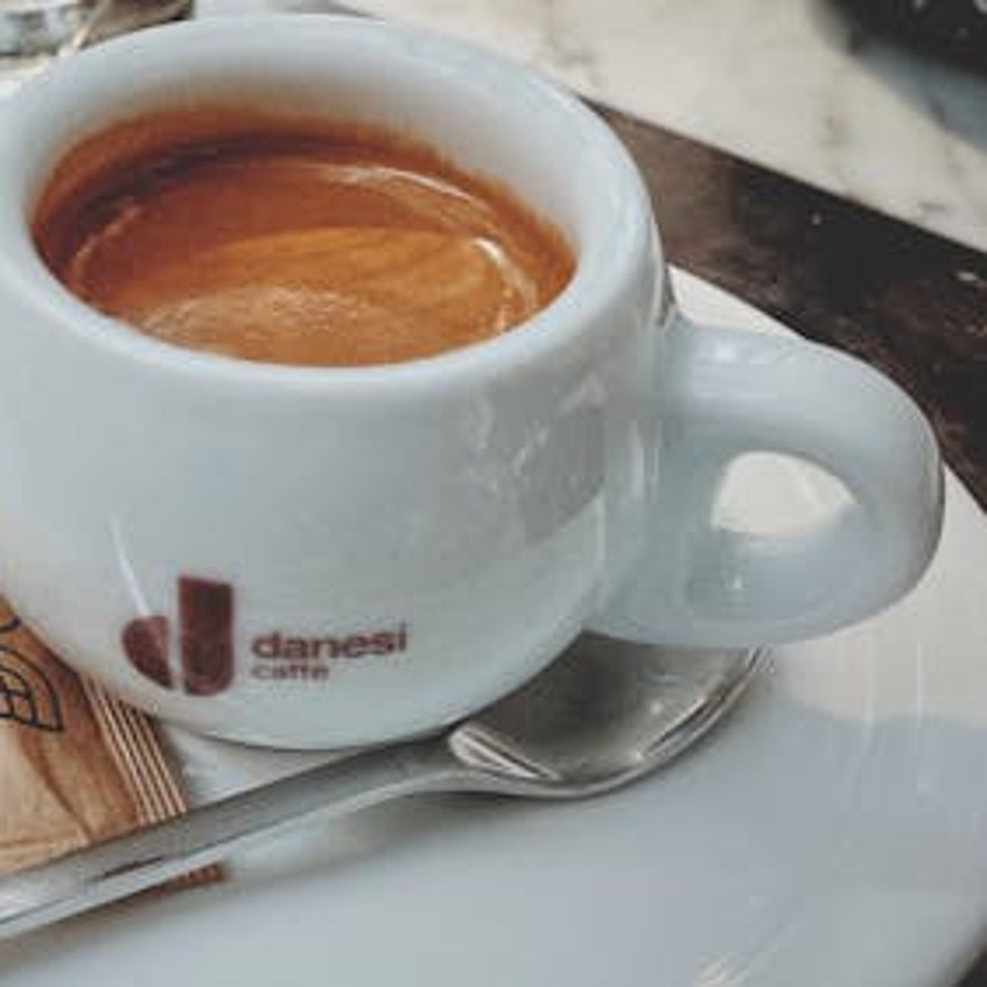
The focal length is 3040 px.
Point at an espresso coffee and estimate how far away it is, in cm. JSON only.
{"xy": [292, 239], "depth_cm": 29.2}
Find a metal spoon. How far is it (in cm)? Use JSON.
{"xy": [481, 754], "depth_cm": 26.4}
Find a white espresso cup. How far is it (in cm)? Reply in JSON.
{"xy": [411, 456], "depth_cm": 24.8}
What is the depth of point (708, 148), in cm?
38.2
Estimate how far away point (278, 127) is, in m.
0.30
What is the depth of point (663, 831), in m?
0.26
